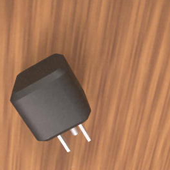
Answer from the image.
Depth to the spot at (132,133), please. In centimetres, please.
18.2 centimetres.
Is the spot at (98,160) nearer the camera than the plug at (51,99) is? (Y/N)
N.
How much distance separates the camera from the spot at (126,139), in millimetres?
183 millimetres.
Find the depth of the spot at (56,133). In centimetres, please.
13.1 centimetres.
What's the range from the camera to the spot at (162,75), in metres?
0.170 metres.
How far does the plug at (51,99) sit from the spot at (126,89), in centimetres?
6.1 centimetres.
